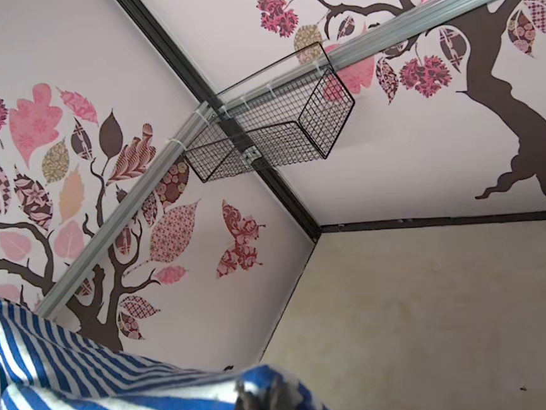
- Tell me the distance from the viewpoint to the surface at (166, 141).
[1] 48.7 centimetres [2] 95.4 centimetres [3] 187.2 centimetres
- [2] 95.4 centimetres
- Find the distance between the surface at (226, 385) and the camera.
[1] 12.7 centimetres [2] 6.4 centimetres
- [1] 12.7 centimetres
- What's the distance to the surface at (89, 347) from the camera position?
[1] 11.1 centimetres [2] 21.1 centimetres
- [2] 21.1 centimetres
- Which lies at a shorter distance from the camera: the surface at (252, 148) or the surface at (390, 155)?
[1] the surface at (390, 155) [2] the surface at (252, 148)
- [1] the surface at (390, 155)
